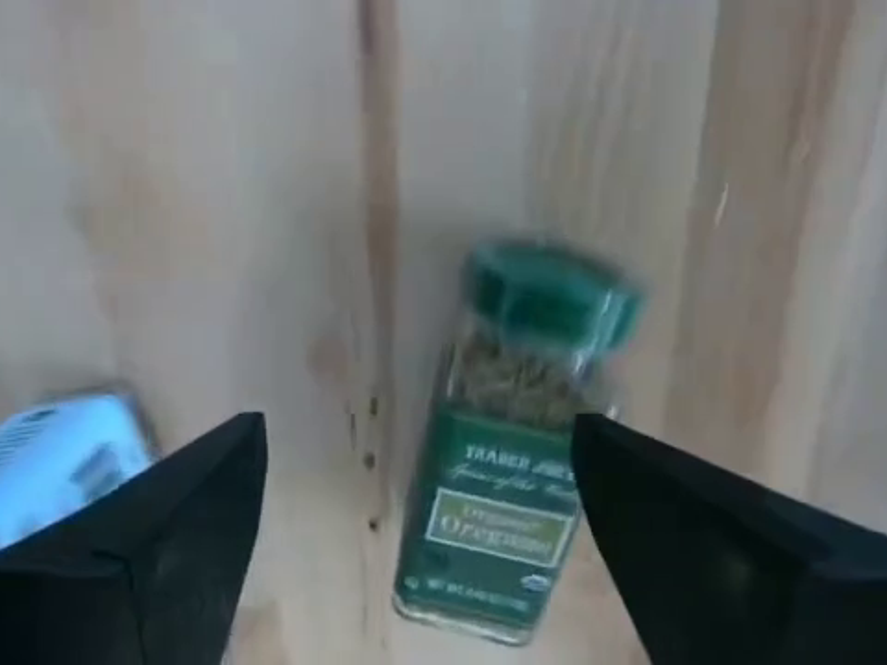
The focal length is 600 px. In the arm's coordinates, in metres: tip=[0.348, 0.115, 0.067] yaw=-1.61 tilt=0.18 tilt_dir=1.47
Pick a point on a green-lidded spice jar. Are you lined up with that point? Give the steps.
Green-lidded spice jar: at (549, 314)
Going straight down, the gripper lands at: (439, 357)
Offset right in the picture ≈ 0.024 m
Offset up in the picture ≈ 0.014 m
Picture right, in the arm's axes = (cos(yaw), sin(yaw)) = (cos(-1.61), sin(-1.61)) = (-0.039, -0.999)
Picture up, in the arm's axes = (-sin(yaw), cos(yaw)) = (0.999, -0.039)
Move = offset right * picture right + offset up * picture up = 0.024 * (-0.039, -0.999) + 0.014 * (0.999, -0.039) = (0.013, -0.025) m
New position = tip + move = (0.348, 0.115) + (0.013, -0.025) = (0.361, 0.090) m
Length of the move = sqrt(0.013^2 + (-0.025)^2) = 0.028 m
Lined up (within 0.02 m)? 0.028 >= 0.02, so no
